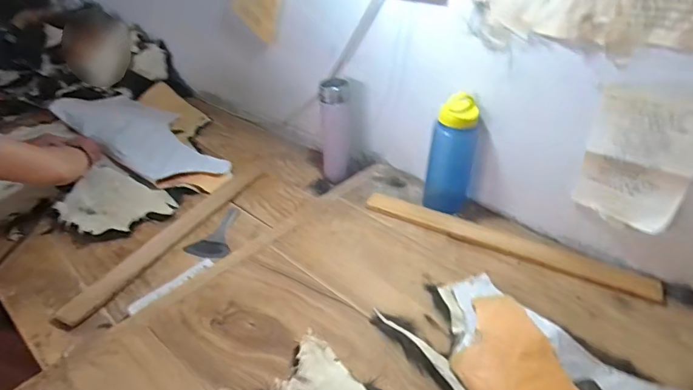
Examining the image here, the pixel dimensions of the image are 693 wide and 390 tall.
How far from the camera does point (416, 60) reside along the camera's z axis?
2.646ft

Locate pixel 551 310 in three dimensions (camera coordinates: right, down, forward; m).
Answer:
(0.313, 0.176, 0.670)

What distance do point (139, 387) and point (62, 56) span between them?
4.630ft

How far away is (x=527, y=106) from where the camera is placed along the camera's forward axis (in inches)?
27.95

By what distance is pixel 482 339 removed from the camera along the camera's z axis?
56.4cm

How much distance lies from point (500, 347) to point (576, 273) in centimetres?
25.6

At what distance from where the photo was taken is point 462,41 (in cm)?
73.1

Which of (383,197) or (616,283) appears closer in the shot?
(616,283)

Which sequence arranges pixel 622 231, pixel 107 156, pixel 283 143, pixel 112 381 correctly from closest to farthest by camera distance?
pixel 112 381, pixel 622 231, pixel 107 156, pixel 283 143

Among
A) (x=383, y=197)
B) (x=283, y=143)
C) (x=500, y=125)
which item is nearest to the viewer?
(x=500, y=125)

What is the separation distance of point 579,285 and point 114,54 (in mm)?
1665

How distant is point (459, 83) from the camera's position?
770mm

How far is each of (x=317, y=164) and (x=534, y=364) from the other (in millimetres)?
649

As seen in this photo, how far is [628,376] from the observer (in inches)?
22.09

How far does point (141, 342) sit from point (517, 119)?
2.205ft

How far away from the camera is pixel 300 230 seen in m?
0.81

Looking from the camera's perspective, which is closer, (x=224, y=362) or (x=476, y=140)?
(x=224, y=362)

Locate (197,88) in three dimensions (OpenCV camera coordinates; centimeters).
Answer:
(-49.6, -35.2, 145.9)

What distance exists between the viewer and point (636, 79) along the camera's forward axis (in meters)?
0.59

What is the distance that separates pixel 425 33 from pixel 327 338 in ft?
1.75

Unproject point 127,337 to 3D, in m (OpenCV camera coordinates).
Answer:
(-0.309, 0.200, 0.617)

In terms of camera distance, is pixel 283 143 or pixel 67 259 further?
pixel 283 143

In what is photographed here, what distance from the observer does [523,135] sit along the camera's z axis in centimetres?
73.9
